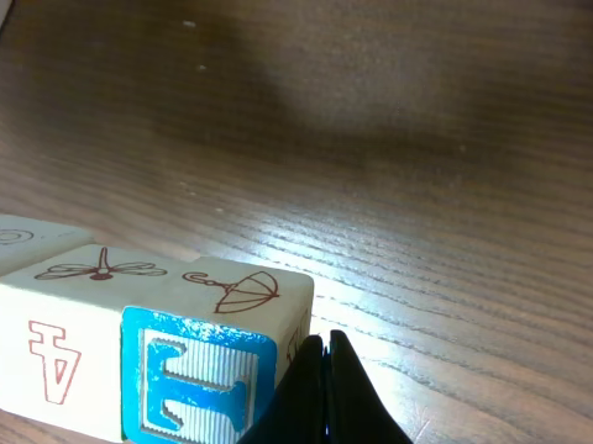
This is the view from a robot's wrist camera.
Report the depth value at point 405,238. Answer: 0.152 metres, roughly.
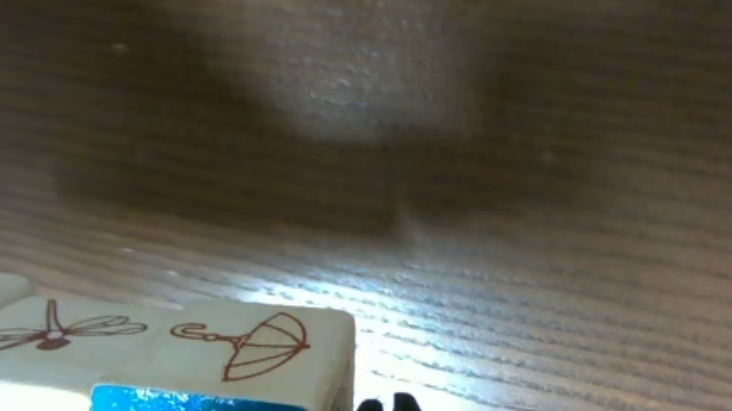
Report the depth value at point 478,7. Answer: 0.124 metres, roughly.
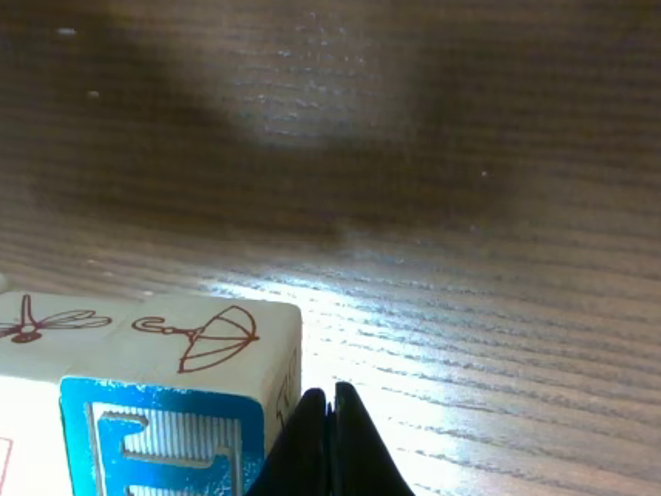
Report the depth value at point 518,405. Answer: 0.136 metres, roughly.
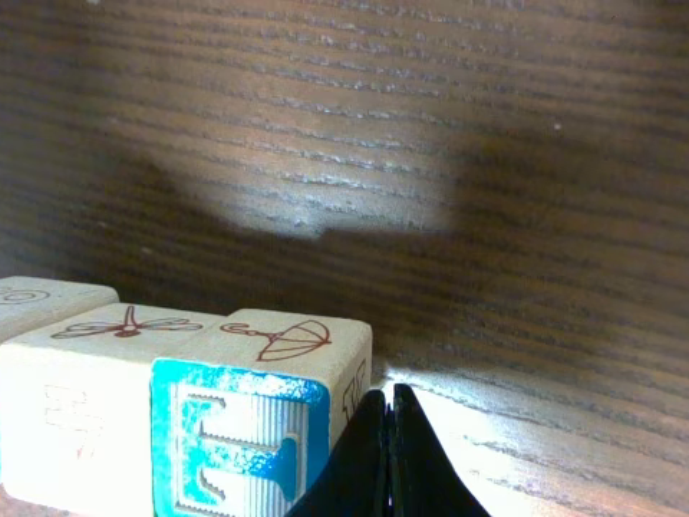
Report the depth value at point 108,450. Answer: 0.081 metres, roughly.
